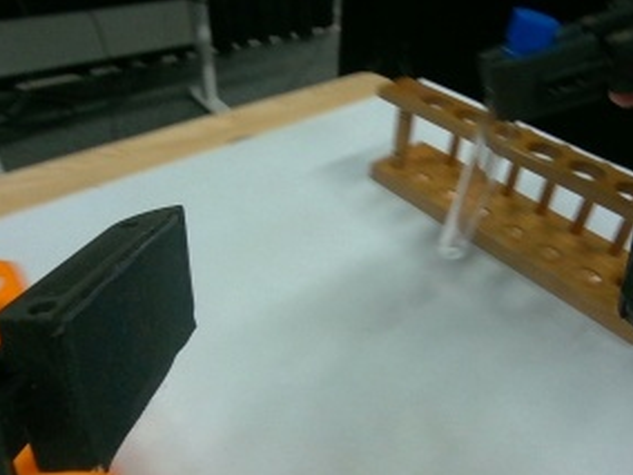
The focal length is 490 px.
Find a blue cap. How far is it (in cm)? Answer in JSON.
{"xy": [533, 27], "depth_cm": 18.1}
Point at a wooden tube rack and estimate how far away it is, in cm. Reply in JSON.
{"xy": [571, 259], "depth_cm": 33.8}
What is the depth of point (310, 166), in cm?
43.7
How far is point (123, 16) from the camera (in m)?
1.564
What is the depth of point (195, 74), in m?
2.104
